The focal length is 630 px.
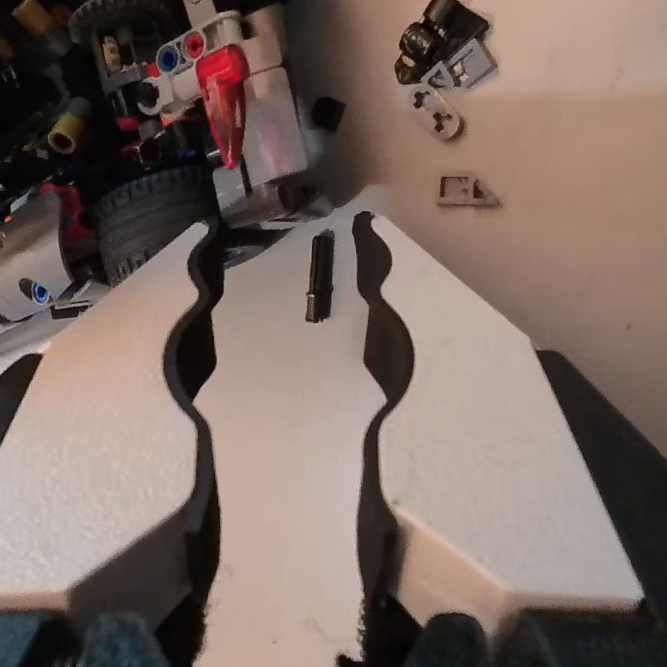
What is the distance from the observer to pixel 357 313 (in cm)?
17.4

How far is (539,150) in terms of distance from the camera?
5.71 inches

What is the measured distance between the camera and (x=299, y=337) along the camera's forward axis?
18.4cm

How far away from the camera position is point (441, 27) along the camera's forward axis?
14.4 centimetres

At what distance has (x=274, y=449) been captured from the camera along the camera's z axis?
7.66 inches

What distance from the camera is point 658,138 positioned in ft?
0.439

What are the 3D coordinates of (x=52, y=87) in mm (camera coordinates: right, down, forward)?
(-77, -67, 161)

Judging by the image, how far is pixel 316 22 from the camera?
0.164 meters

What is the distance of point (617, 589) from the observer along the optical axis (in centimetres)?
6.7

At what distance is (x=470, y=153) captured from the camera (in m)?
0.152
